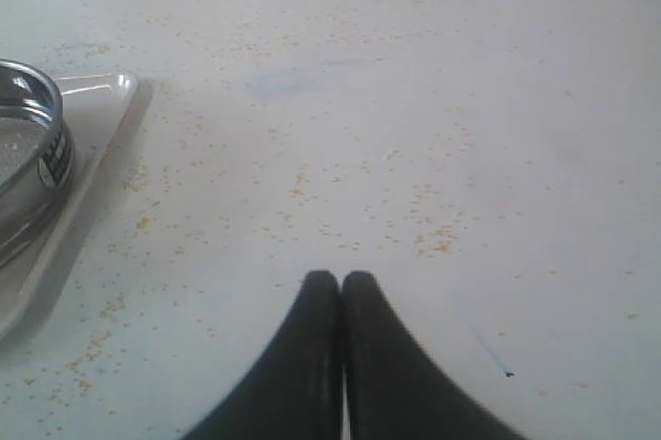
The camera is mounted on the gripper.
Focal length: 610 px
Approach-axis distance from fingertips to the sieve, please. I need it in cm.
32.3
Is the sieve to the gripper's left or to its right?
left
